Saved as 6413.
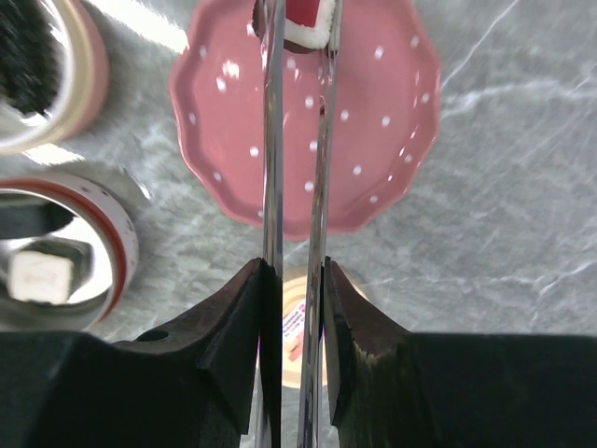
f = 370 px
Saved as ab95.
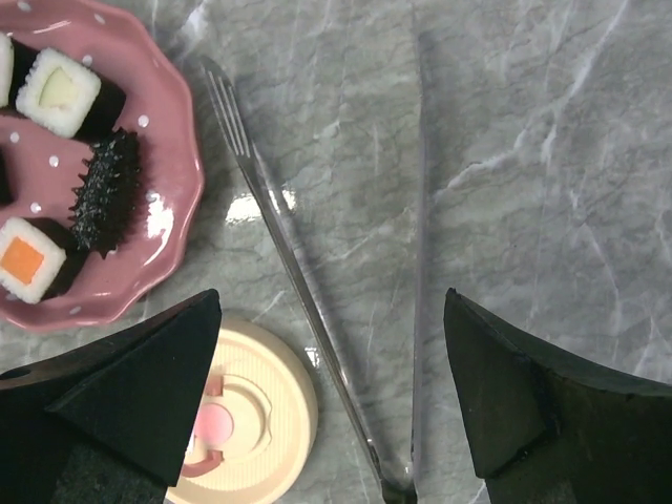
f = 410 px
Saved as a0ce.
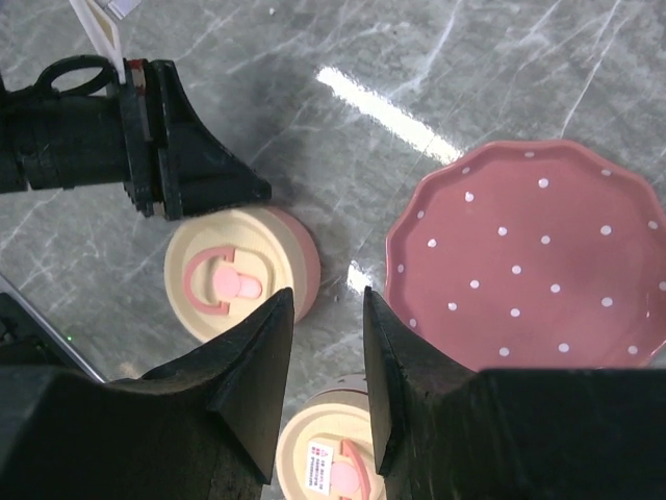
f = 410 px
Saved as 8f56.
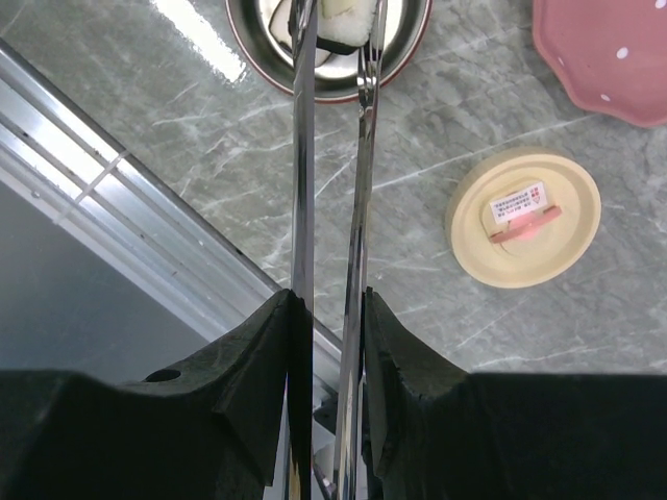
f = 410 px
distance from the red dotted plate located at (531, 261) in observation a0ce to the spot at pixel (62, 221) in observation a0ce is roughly 493 mm
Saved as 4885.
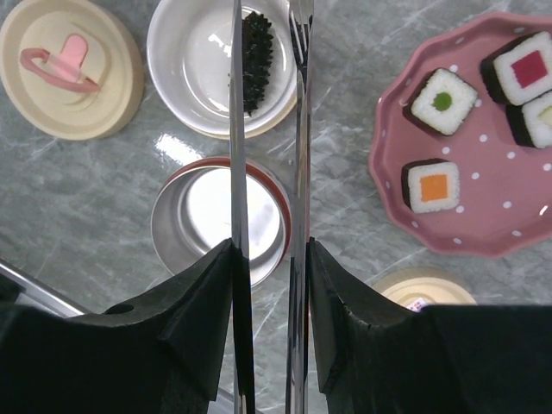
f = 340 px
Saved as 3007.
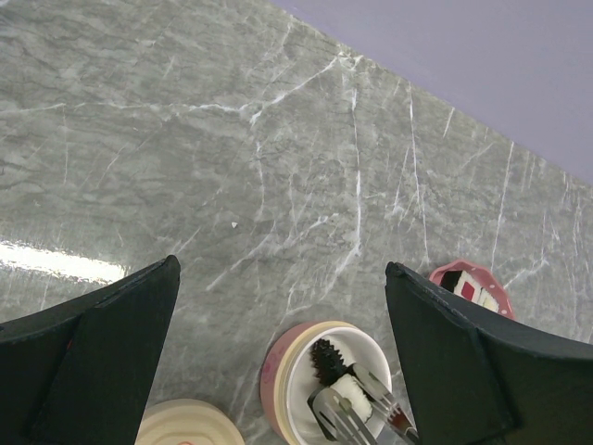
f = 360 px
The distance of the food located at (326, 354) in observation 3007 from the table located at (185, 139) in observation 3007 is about 244 mm.
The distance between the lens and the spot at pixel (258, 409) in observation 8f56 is 90 mm.
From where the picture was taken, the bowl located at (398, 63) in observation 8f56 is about 251 mm away.
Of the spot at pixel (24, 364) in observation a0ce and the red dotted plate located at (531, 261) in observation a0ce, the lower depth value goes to the red dotted plate located at (531, 261) in observation a0ce.
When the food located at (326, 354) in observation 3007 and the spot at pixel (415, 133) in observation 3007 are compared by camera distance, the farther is the spot at pixel (415, 133) in observation 3007.
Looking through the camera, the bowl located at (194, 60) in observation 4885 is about 273 mm away.
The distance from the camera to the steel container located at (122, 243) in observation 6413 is 251 mm.
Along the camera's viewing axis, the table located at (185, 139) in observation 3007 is 345 mm out.
